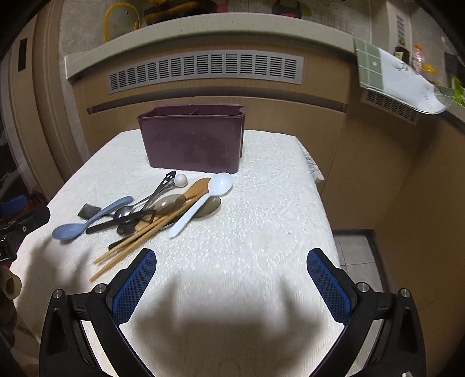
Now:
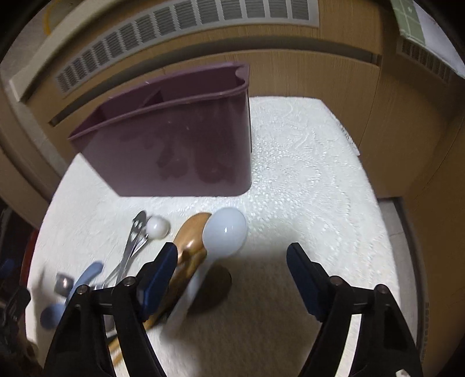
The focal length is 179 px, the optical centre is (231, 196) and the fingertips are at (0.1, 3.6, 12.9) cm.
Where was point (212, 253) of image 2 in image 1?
[212, 192]
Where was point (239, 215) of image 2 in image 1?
[229, 177]
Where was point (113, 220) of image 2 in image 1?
[146, 178]
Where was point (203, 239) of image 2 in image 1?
[208, 186]
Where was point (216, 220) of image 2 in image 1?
[216, 178]
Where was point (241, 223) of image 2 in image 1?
[230, 181]
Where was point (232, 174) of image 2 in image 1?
[227, 162]
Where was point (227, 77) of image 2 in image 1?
[235, 111]
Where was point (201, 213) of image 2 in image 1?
[207, 178]
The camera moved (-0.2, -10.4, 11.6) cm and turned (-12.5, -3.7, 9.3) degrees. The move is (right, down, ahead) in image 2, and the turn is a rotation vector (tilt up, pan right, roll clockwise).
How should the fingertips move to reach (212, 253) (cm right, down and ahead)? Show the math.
Match in image 1: (212, 192)
Lens distortion: small
With the camera's turn undone = (212, 192) rotated by (12.5, 3.7, -9.3) degrees = (220, 155)
Disparity in y = 155 − 253 = -98 px
Pixels from centre = 155 − 196 = -41 px
Depth = (focal length × move down − pixels from centre × move ahead) / disparity = (179 × (-10.4) − (-41) × 11.6) / (-98) = (-1861.6 − (-475.6)) / (-98) = -1386 / (-98) = 14.1 cm
Right of the camera = (x − centre x) × depth / focal length = (212 − 231) × 14.1 / 179 = -1.5 cm
Down from the camera = (y − centre y) × depth / focal length = (253 − 196) × 14.1 / 179 = 4.5 cm
Offset = (right, down, depth) − fingertips = (-1.5, 4.5, 14.1) − (0.1, 3.6, 12.9) = (-1.6, 0.9, 1.2) cm
Would the fingertips close on that exact spot? maybe
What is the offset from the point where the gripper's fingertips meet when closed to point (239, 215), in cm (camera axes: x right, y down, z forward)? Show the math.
Match in image 1: (229, 177)
Lens distortion: small
With the camera's turn undone = (229, 177) rotated by (12.5, 3.7, -9.3) degrees = (234, 136)
Disparity in y = 136 − 215 = -79 px
Pixels from centre = 136 − 196 = -60 px
Depth = (focal length × move down − pixels from centre × move ahead) / disparity = (179 × (-10.4) − (-60) × 11.6) / (-79) = (-1861.6 − (-696)) / (-79) = -1165.6 / (-79) = 14.8 cm
Right of the camera = (x − centre x) × depth / focal length = (239 − 231) × 14.8 / 179 = 0.7 cm
Down from the camera = (y − centre y) × depth / focal length = (215 − 196) × 14.8 / 179 = 1.6 cm
Offset = (right, down, depth) − fingertips = (0.7, 1.6, 14.8) − (0.1, 3.6, 12.9) = (0.6, -2.0, 1.9) cm
Would the fingertips close on that exact spot? no
